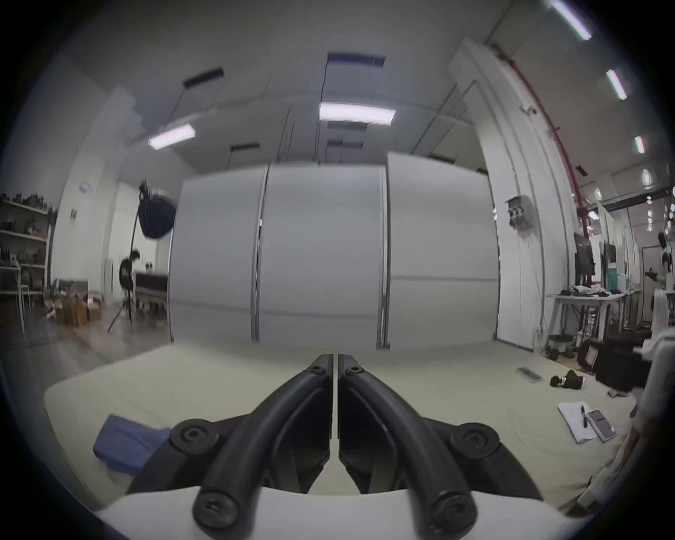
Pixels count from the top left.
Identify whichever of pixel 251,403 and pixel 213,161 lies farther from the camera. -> Pixel 213,161
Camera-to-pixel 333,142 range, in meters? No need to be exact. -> 6.1 m
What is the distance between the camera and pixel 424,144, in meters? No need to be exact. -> 5.4 m
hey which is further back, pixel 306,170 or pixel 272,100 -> Pixel 272,100
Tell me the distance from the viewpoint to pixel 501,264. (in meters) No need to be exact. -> 2.1 m
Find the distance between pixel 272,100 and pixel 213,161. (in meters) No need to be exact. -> 5.5 m
